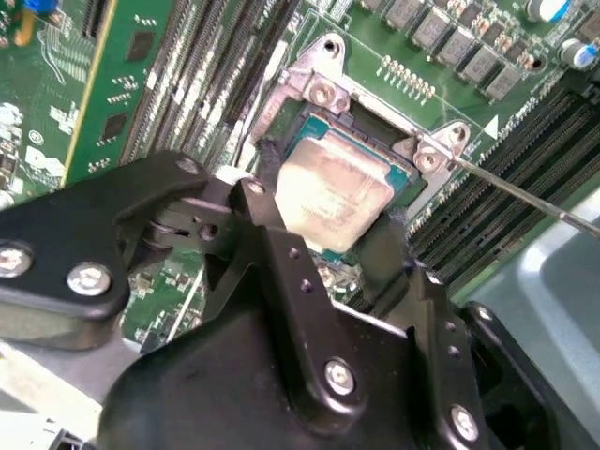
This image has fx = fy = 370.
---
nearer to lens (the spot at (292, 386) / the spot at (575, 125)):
The spot at (292, 386)
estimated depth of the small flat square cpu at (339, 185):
140mm
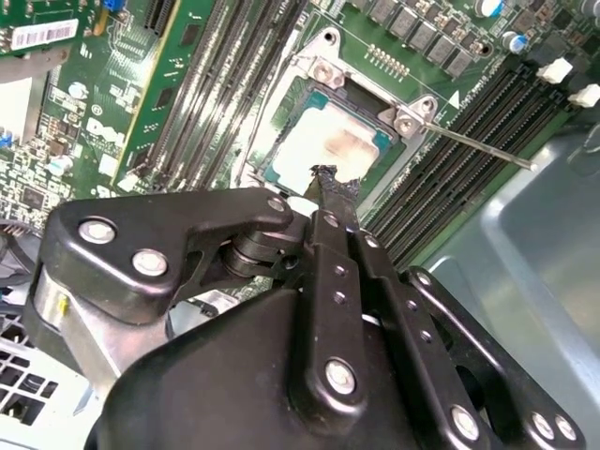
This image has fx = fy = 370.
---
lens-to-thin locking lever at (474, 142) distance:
140mm
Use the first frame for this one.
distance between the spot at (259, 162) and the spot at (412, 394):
88mm
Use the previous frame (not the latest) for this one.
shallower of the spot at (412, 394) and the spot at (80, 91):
The spot at (412, 394)
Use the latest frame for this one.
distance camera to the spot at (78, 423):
196mm
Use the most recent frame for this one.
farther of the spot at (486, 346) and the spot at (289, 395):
The spot at (486, 346)
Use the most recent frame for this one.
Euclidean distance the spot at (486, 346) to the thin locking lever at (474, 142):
76mm
